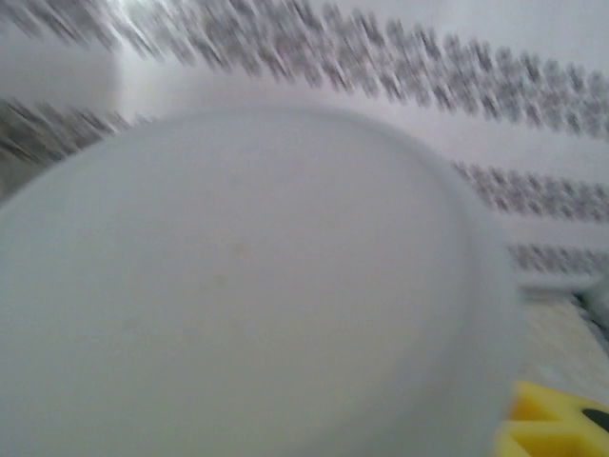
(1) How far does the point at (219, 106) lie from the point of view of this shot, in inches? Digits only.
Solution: 14.4
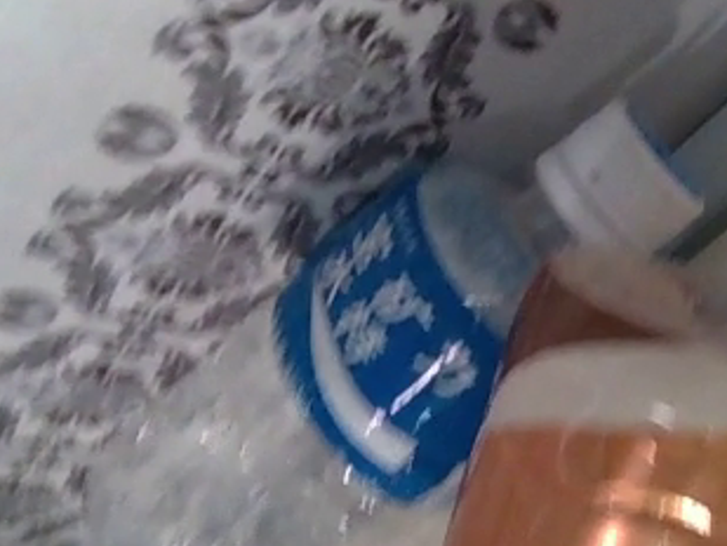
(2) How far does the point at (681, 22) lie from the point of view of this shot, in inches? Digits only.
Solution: 7.8
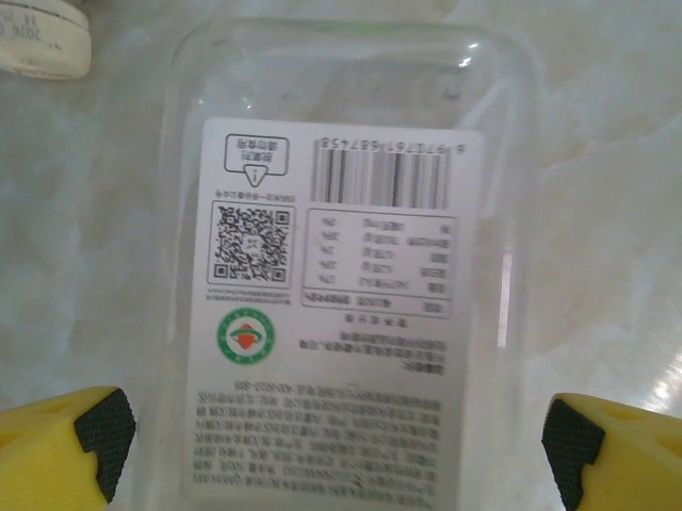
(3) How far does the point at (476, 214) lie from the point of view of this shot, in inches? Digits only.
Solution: 3.5
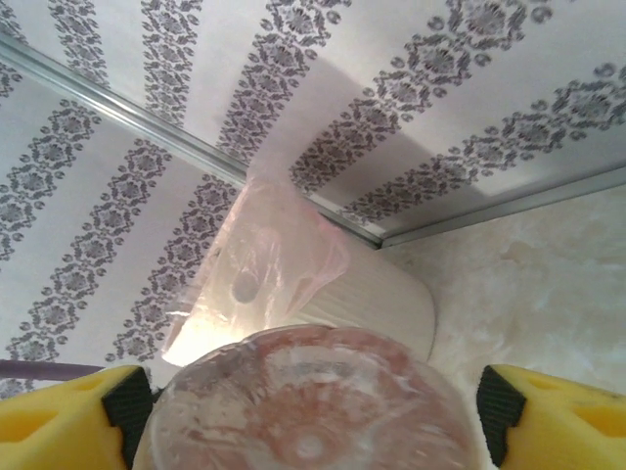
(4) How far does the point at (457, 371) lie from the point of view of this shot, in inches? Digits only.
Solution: 17.5
